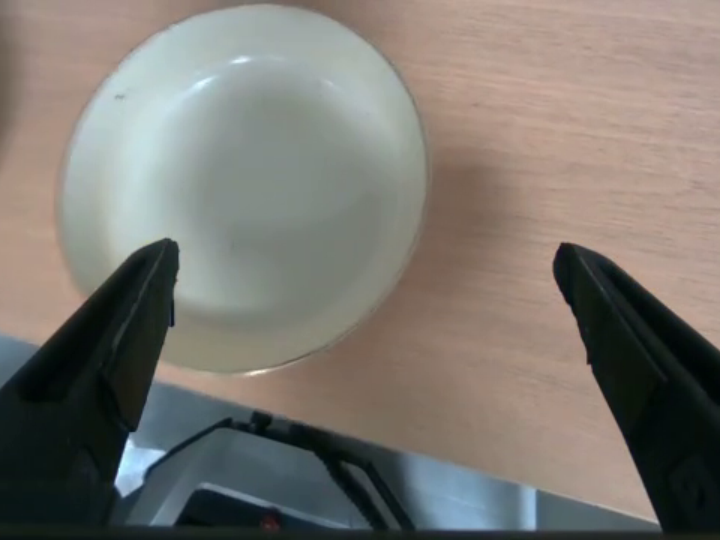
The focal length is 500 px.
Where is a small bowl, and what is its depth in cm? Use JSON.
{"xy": [245, 180], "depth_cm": 20.5}
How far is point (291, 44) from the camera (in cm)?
21.5
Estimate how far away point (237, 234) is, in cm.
19.8
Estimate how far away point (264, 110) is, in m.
0.213
